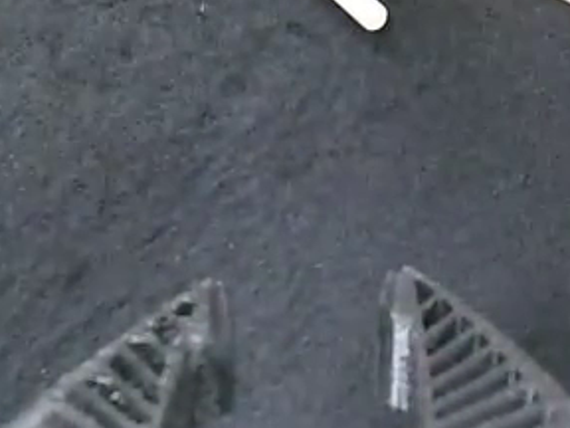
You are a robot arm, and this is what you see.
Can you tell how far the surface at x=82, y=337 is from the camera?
The camera is 16.6 cm from the surface at x=82, y=337.
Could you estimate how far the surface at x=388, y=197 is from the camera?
Close to 17.5 cm.
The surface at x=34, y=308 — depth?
It's roughly 16.7 cm from the lens.
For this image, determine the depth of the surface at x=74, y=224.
Around 17.1 cm.
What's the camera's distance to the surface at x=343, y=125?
17.8 cm, roughly.
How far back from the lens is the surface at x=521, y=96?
About 18.2 cm.
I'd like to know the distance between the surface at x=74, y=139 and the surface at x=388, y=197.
Approximately 6.2 cm.
